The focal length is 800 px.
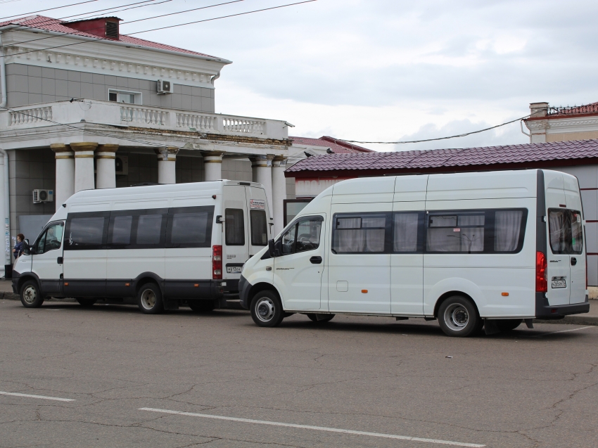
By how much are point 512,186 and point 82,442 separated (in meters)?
7.95

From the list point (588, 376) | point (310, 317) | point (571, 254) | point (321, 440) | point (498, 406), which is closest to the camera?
point (321, 440)

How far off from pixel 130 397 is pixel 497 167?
41.9ft

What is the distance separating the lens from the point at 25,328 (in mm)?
14562

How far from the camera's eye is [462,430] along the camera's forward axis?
6340 mm

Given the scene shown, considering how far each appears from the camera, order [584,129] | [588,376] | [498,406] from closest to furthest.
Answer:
[498,406] → [588,376] → [584,129]

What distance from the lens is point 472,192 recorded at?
1236 centimetres

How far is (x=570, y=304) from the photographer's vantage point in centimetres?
1217

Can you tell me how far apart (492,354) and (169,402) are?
4.90 m

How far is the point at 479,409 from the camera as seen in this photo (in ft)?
23.4

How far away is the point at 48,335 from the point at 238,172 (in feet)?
66.5

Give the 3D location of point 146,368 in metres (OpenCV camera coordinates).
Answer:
(-1.85, 1.75, 9.69)

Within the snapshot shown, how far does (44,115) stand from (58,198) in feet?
9.33

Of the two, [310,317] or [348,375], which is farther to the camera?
[310,317]

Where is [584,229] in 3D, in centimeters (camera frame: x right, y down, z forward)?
(461, 9, 1291)

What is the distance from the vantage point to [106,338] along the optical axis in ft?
42.0

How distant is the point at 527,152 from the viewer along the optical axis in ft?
61.6

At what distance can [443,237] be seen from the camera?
41.3 feet

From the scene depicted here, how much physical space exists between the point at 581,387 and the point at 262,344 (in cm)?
500

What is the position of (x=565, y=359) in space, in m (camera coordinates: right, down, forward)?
(3.41, 1.72, 10.20)

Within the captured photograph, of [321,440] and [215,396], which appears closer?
[321,440]

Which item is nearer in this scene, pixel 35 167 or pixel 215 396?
pixel 215 396

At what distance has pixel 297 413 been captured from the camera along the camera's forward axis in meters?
7.02
